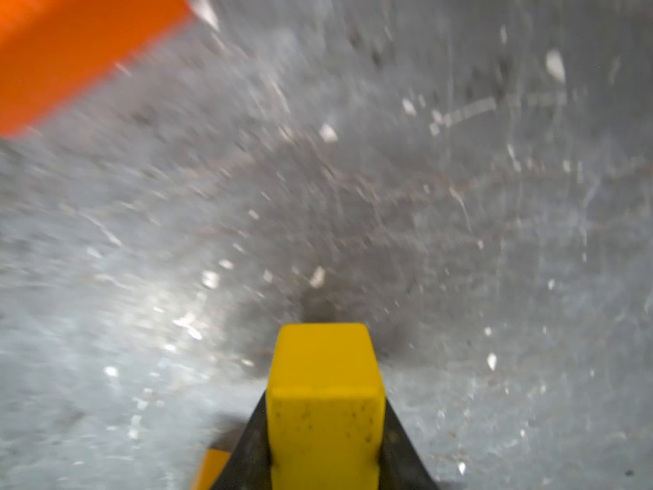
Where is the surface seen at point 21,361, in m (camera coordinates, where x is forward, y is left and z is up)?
(0.094, 0.102, -0.037)

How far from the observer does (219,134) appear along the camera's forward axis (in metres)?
0.082

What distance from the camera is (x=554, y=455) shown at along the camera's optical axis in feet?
0.451

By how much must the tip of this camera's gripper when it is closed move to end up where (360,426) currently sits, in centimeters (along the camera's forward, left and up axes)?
(-2.6, -0.6, 0.8)

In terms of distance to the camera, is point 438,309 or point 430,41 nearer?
point 430,41

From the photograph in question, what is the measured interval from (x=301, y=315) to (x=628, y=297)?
0.141 meters

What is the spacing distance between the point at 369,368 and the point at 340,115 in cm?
6.9

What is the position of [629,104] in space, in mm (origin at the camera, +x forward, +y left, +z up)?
(94, -106, 46)

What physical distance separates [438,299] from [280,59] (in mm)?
93

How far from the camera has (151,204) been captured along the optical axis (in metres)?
0.085

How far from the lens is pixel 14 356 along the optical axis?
0.093 m

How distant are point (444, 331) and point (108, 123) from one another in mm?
130

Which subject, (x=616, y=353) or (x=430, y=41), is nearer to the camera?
(x=430, y=41)

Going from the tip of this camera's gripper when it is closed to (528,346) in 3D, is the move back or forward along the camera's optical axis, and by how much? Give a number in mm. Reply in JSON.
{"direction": "forward", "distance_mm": 22}

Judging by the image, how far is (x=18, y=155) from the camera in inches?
3.08

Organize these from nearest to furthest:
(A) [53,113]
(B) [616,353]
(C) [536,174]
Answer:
(A) [53,113]
(C) [536,174]
(B) [616,353]

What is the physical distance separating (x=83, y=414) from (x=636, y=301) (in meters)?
0.228

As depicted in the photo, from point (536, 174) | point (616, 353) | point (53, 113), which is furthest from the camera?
point (616, 353)

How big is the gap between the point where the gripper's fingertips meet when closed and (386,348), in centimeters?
2.8

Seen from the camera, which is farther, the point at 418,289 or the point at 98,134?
the point at 418,289

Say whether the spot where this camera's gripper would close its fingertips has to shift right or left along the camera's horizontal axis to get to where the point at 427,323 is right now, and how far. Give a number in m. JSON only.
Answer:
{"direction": "right", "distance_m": 0.037}

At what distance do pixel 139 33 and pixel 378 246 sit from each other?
86 millimetres

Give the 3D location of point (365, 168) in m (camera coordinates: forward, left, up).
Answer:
(0.090, -0.013, 0.023)

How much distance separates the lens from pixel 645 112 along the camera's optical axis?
9.5 cm

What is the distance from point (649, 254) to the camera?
112 millimetres

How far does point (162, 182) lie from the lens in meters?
0.084

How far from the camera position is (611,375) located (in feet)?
0.418
